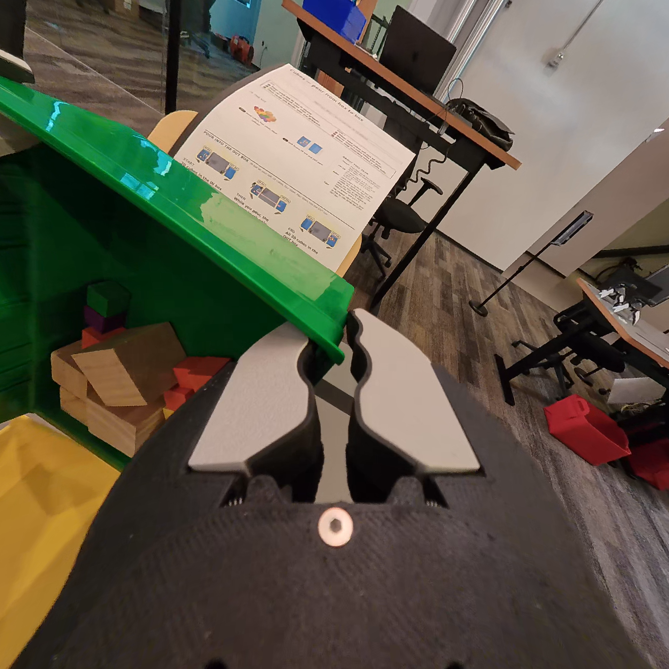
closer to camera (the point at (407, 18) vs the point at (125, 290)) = The point at (125, 290).
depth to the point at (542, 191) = 3666 millimeters.
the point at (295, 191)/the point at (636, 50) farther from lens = The point at (636, 50).
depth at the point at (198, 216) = 117 millimeters.
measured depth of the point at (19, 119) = 100 millimeters.
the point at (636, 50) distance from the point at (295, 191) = 4734 millimeters.
